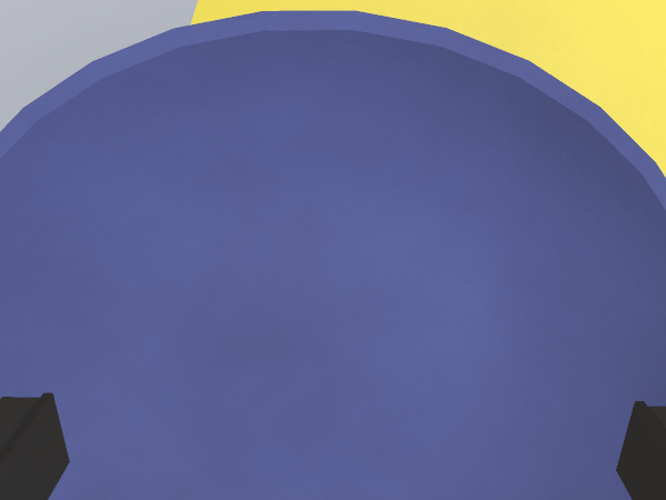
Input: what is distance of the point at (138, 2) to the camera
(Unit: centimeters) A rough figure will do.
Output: Maybe 13 cm.
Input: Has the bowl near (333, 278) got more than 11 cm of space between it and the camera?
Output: Yes.
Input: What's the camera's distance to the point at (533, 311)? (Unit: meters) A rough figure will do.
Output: I'd say 0.15 m.
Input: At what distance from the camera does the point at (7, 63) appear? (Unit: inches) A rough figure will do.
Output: Roughly 5 in from the viewpoint.
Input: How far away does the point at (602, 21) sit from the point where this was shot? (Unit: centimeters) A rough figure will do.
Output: Close to 13 cm.
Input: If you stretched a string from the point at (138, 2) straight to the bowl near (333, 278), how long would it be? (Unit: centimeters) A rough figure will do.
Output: Roughly 8 cm in a straight line.
